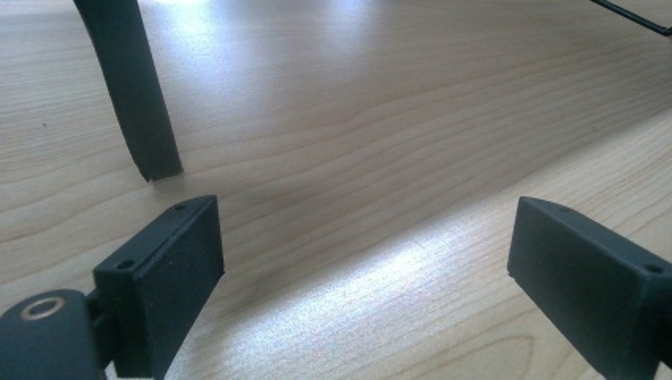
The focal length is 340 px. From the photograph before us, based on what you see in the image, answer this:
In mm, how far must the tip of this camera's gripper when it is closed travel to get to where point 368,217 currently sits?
27

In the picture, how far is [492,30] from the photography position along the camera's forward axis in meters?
0.276

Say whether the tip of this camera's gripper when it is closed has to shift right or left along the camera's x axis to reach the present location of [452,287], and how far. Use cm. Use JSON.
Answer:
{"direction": "right", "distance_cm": 3.2}

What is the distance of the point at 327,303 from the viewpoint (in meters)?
0.114

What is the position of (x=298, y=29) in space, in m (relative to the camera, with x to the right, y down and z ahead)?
(-0.024, -0.107, 0.229)

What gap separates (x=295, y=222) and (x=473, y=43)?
0.210 m

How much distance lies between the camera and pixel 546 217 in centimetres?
8.3

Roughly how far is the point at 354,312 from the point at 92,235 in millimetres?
93

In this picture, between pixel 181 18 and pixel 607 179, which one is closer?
pixel 607 179

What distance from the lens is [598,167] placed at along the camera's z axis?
0.599 ft

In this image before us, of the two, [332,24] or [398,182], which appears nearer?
[398,182]

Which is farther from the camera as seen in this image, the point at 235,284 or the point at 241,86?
the point at 241,86

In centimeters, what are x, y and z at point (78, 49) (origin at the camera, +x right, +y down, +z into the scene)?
(-13.6, -7.4, 18.0)

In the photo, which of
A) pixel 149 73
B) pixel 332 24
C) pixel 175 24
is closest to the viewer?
pixel 149 73

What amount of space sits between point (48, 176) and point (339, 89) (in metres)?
0.138

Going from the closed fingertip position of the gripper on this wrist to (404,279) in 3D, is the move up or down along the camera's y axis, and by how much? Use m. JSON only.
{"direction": "down", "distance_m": 0.026}

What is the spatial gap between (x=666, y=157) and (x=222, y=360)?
25.5cm

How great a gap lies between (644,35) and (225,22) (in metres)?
0.375

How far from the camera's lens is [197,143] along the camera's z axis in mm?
151

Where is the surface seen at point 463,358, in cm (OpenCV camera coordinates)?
(4.1, 5.4, 10.9)

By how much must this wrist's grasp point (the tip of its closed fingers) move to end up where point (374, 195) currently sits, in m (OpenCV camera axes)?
(0.007, -0.004, 0.034)

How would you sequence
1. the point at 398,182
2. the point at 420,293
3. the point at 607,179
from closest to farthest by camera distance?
1. the point at 420,293
2. the point at 398,182
3. the point at 607,179

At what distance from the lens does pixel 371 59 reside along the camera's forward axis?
0.715 feet

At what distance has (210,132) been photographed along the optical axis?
0.513ft

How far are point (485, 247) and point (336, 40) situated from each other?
163 millimetres

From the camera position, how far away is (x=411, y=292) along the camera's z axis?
4.75 inches

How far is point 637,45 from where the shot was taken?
30.3 centimetres
